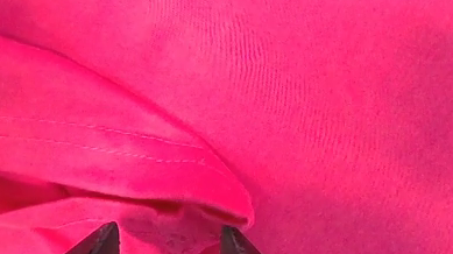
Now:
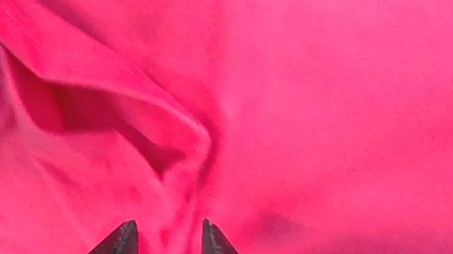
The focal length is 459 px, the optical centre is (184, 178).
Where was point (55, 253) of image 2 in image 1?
out of view
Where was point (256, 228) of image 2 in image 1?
out of view
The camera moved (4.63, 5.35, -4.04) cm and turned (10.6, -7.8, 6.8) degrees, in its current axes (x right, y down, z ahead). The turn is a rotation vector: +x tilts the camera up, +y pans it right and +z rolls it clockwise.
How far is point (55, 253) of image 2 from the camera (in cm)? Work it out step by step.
Match in image 1: out of view, so can't triangulate
Depth ≈ 21.4 cm
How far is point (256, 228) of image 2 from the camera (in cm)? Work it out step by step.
Match in image 1: out of view, so can't triangulate
Depth ≈ 18.4 cm
